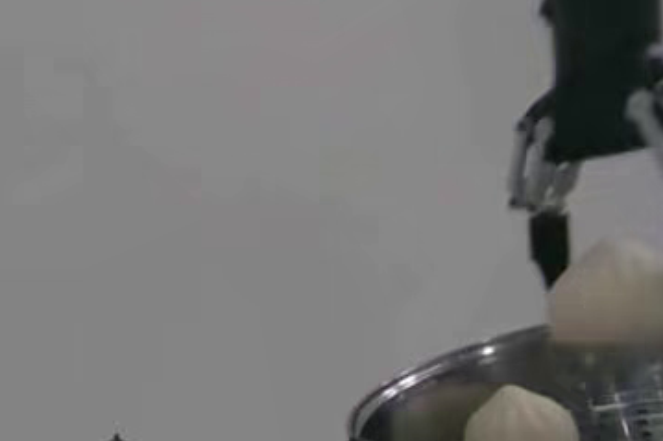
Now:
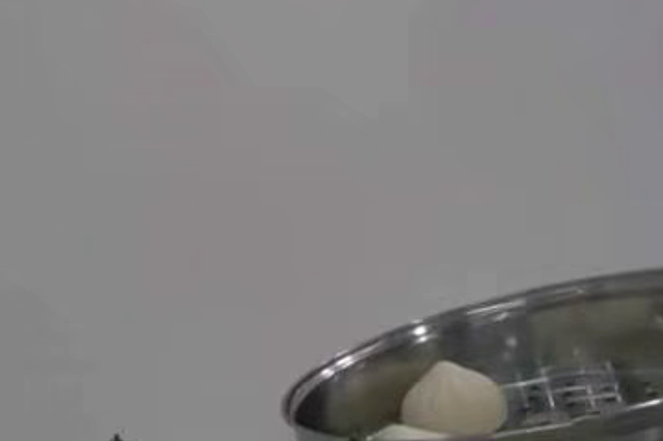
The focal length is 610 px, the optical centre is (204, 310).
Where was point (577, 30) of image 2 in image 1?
hidden
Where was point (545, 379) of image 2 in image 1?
[619, 405]
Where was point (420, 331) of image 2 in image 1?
[487, 351]
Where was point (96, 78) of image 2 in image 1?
[155, 89]
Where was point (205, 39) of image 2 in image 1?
[265, 51]
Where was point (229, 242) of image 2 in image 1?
[284, 255]
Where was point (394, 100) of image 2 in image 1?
[455, 113]
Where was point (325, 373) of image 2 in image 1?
[388, 393]
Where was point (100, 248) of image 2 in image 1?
[155, 258]
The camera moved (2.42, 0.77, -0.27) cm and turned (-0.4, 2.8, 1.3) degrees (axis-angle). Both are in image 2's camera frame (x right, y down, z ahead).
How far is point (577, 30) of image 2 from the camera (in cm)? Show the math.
Same point in image 1: hidden, so can't triangulate
Estimated depth ~ 67.6 cm
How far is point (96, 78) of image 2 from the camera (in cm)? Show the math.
Same point in image 1: (155, 89)
Lens distortion: small
Corrected for the turn = (155, 89) rotated by (0.4, -2.8, -1.3) degrees = (120, 84)
Disparity in x = 120 - 96 = 24 px
Pixels from centre = 120 - 204 = -84 px
Depth = (focal length * move right - pixels from centre * move ahead) / disparity = (610 * 2.42 - (-84) * (-0.27)) / 24 = (1476.2 - 22.68) / 24 = 1453.52 / 24 = 60.6 cm
